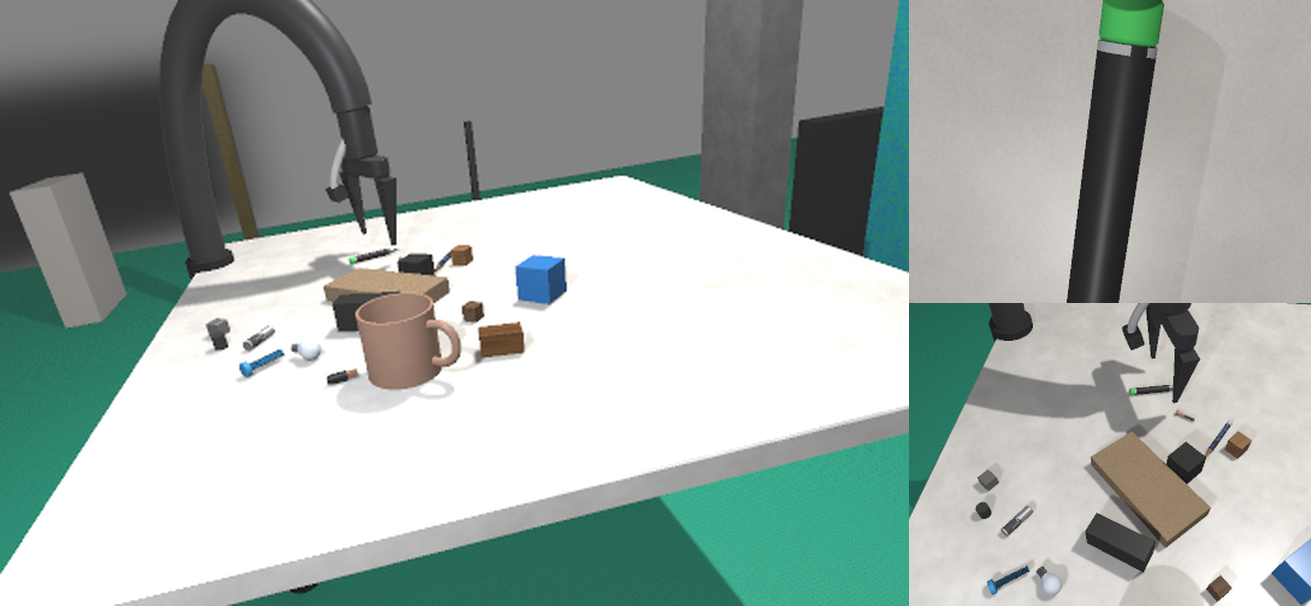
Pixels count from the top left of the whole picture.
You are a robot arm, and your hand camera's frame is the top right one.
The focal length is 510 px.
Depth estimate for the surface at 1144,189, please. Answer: 12.3 centimeters
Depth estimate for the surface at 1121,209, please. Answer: 11.2 centimeters
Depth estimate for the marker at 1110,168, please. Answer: 10.9 centimeters
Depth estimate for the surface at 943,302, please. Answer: 13.1 centimeters
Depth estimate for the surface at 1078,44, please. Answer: 11.5 centimeters
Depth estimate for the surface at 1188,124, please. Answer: 11.9 centimeters
